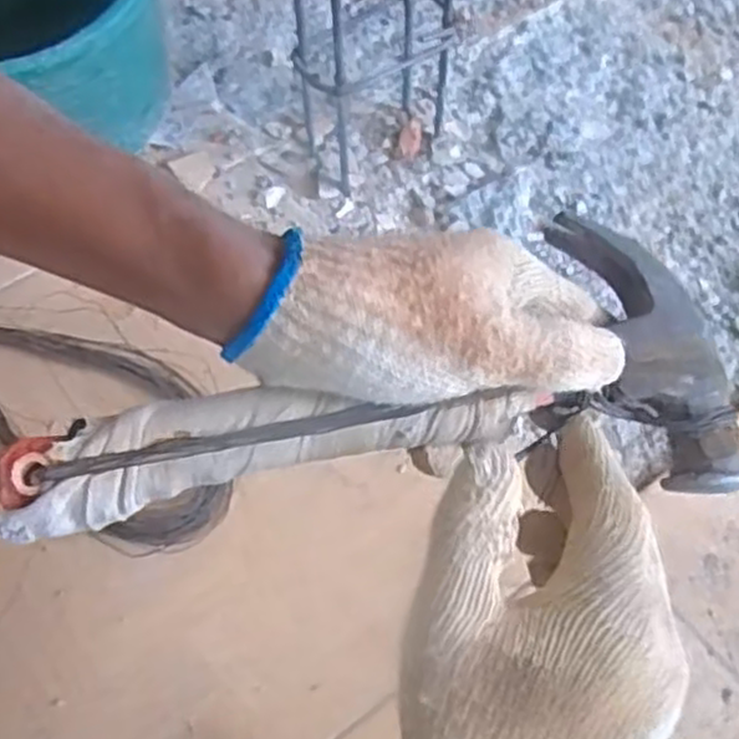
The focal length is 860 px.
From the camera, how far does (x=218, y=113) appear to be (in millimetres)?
869

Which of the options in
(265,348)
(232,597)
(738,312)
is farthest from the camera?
(738,312)

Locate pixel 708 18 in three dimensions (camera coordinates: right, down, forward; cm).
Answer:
(37.9, -39.4, 95.2)

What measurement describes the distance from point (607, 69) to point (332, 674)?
0.69 m

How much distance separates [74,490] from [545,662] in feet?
0.56

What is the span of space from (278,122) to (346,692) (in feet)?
1.85

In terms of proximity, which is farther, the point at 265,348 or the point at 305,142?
the point at 305,142

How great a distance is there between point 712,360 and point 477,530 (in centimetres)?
13.5

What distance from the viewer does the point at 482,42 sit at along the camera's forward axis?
944 millimetres

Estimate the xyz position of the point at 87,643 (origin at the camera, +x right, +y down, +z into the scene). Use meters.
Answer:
(-0.205, 0.200, 0.631)

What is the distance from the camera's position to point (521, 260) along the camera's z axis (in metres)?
0.33

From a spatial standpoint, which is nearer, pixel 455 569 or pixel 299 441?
pixel 455 569

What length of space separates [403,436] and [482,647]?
0.09 meters

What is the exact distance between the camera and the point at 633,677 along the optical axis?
0.28 m

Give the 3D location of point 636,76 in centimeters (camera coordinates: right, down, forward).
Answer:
(28.8, -31.7, 92.1)

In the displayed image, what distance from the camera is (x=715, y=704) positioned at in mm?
620

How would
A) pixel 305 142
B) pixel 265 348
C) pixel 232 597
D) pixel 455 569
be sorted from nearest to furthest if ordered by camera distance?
1. pixel 455 569
2. pixel 265 348
3. pixel 232 597
4. pixel 305 142

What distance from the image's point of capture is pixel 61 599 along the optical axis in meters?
0.64

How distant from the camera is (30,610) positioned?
25.11 inches

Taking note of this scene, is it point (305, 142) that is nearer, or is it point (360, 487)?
point (360, 487)

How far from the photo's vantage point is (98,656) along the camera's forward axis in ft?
2.06

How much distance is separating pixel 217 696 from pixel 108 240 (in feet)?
1.38

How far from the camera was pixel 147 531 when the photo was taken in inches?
26.19
